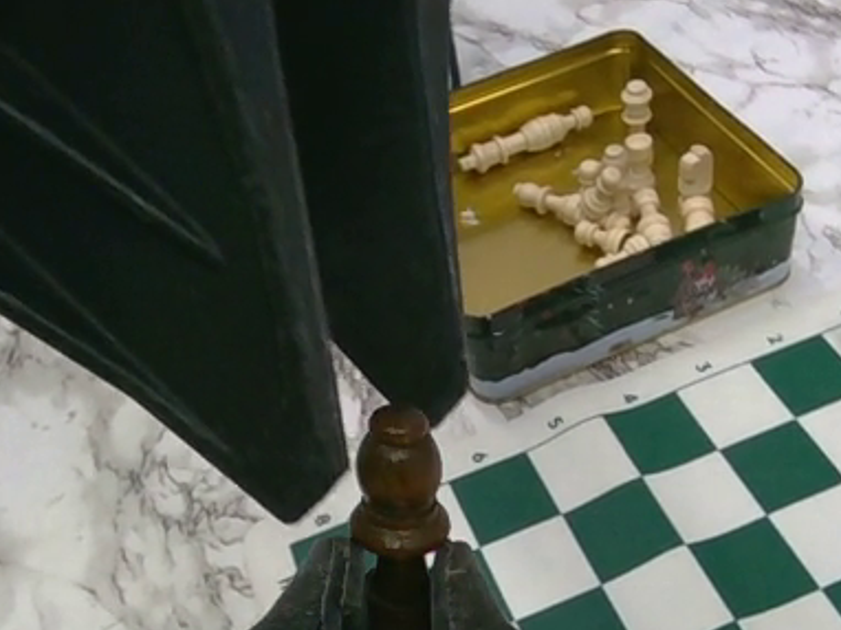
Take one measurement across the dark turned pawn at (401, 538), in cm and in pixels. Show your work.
True size: about 1.3 cm
Endpoints: (353, 538), (445, 538)
Size in the image = 445 - 353 = 92 px
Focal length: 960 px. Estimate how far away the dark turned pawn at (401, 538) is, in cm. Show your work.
Depth = focal length * true size / size in the image = 960 * 1.3 / 92 = 13.6 cm
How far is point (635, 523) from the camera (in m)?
0.39
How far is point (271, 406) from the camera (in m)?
0.13
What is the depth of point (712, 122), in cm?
48.3
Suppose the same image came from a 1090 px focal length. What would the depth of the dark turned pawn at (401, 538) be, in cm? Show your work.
Depth = focal length * true size / size in the image = 1090 * 1.3 / 92 = 15.4 cm
